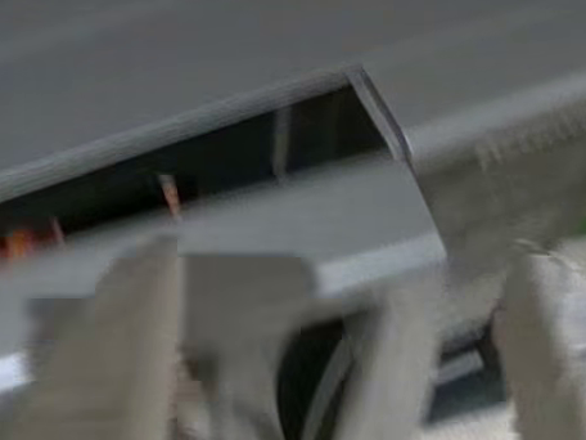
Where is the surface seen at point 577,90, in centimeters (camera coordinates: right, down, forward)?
(7.8, -3.5, 23.7)

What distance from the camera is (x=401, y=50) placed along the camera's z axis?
0.773ft

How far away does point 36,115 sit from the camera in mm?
223

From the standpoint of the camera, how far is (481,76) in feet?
0.762

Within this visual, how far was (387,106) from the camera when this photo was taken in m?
0.226

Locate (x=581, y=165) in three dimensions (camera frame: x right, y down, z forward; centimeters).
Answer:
(9.4, -1.7, 27.6)

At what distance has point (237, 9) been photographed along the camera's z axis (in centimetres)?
24.3

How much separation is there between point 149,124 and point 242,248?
1.76 inches

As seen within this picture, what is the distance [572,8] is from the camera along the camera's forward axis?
0.809 ft

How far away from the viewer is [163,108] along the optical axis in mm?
225

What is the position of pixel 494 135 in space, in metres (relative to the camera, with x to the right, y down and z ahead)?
(0.055, -0.023, 0.234)

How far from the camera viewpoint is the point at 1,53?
23.4 cm

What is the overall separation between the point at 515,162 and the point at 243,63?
88 millimetres

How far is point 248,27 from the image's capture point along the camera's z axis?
240 millimetres
